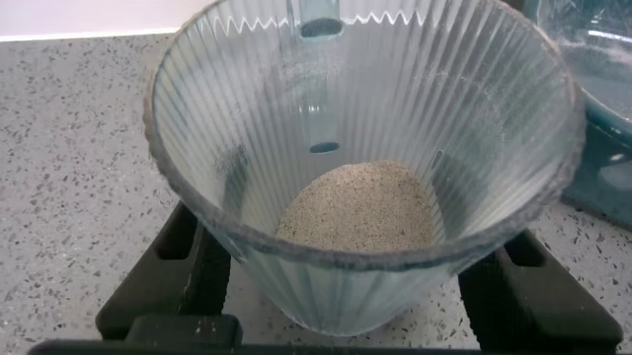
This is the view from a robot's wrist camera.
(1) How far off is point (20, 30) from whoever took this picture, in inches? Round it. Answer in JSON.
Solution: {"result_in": 10}
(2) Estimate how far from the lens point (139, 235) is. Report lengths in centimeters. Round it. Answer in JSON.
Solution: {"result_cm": 18}
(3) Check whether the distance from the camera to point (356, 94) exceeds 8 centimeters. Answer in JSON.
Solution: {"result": true}
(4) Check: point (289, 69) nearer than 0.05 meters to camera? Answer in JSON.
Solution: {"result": false}
